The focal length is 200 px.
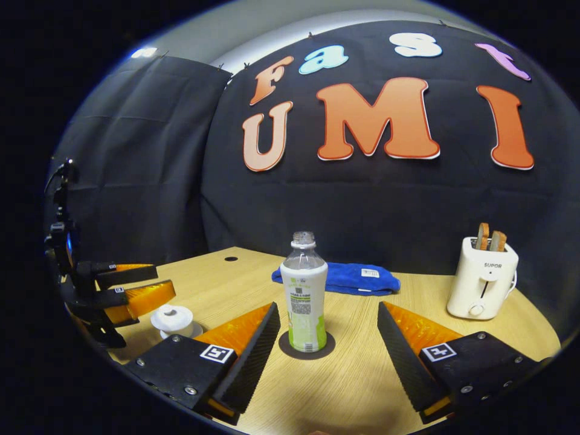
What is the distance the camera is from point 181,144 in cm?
89.0

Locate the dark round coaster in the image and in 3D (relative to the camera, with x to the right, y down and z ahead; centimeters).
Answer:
(324,349), at (4.4, 23.9, 24.1)

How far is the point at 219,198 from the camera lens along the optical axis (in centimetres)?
90.0

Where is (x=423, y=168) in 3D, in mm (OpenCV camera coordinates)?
(316, -141, 376)

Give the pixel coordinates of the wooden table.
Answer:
(360, 374)

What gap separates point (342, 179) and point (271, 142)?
0.331 meters

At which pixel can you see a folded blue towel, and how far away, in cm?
(348, 278), 45.7 cm

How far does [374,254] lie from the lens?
1.611 feet

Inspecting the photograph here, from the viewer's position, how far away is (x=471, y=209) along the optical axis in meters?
0.310

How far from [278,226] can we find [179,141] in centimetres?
79.6

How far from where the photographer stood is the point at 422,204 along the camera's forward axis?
0.389m

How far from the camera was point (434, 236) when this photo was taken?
379 mm

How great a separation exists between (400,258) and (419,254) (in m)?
0.055

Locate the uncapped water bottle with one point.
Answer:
[304, 302]

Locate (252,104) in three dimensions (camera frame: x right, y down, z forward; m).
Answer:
(-0.199, -0.590, 0.755)

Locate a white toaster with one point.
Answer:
(481, 278)

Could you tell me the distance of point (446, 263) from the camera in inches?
14.46

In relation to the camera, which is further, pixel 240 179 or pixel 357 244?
pixel 240 179

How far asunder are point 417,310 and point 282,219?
516 millimetres

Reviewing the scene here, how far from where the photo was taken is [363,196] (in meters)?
0.485

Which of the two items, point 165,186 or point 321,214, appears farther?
point 165,186

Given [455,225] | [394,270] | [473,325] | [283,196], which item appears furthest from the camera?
[283,196]
